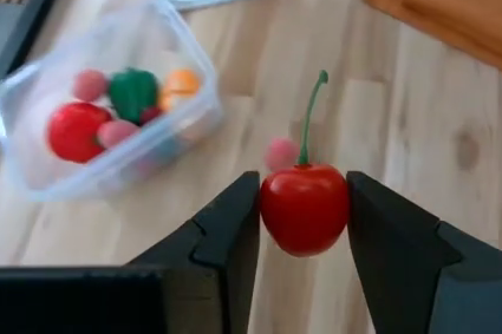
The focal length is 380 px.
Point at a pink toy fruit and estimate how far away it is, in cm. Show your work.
Position in the image: (91, 82)
Edge pixels: (90, 70), (90, 100)
Size in pixels = 100 - 70 = 30 px
True size ≈ 2.7 cm
Depth = focal length × true size / size in pixels = 380 × 2.7 / 30 = 34.2 cm
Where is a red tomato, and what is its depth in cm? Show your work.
Position in the image: (78, 117)
Edge pixels: (70, 161), (84, 103)
Size in pixels = √((84 - 70)² + (161 - 103)²) = 60 px
True size ≈ 5.4 cm
Depth = focal length × true size / size in pixels = 380 × 5.4 / 60 = 34.2 cm
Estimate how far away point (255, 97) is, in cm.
37.0
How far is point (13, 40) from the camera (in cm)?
43.5
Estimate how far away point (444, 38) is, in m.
0.361
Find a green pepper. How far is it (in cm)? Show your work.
Position in the image: (134, 84)
Edge pixels: (127, 120), (138, 70)
Size in pixels = √((138 - 127)² + (120 - 70)²) = 51 px
True size ≈ 4.7 cm
Depth = focal length × true size / size in pixels = 380 × 4.7 / 51 = 35.0 cm
